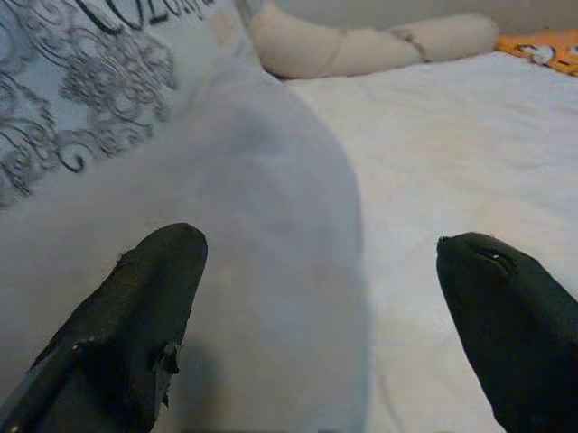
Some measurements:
Let me know the depth of the point at (456, 316). Measure in centimetres. A rough figure will do. Answer in JSON.
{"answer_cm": 9}
is the point at (308, 134) nearer to camera compared to the point at (339, 106)
Answer in JSON.
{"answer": true}
The point at (362, 108) — depth? Measure in centimetres. A rough figure will do. Answer in JSON.
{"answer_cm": 84}
